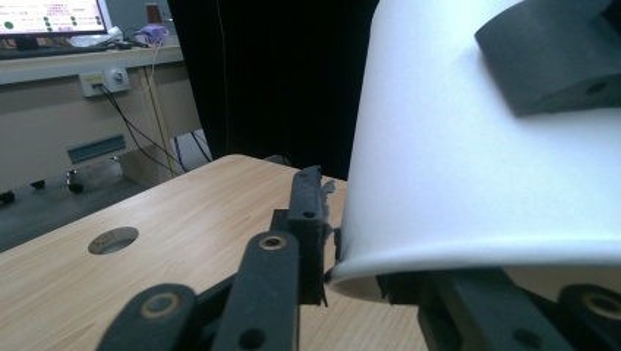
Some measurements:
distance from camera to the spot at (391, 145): 76 mm
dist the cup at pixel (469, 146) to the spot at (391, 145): 17 mm
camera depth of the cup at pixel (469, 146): 72 mm
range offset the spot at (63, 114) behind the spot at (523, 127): 1117 mm
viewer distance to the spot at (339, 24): 1106 mm
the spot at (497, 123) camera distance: 70 mm
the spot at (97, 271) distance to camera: 304 mm
